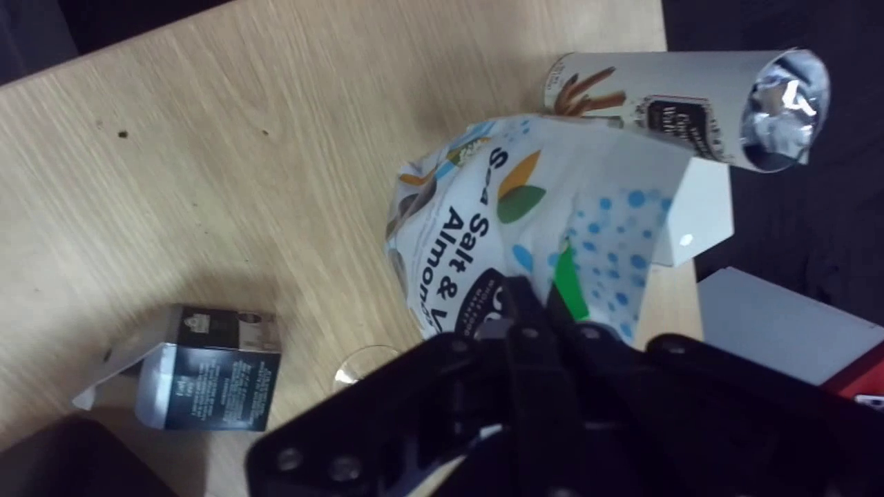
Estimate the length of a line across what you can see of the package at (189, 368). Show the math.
True size ≈ 13.0 cm
Endpoints: (102, 360), (276, 377)
Size in pixels = √((276 − 102)² + (377 − 360)²) = 175 px
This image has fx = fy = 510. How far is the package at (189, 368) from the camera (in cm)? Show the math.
Distance = focal length × true size ÷ size in pixels = 510 × 13.0 ÷ 175 = 37.9 cm
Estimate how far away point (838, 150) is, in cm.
194.0
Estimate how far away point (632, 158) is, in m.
0.152
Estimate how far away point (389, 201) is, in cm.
43.2
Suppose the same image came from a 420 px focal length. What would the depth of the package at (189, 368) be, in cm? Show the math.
Distance = focal length × true size ÷ size in pixels = 420 × 13.0 ÷ 175 = 31.2 cm
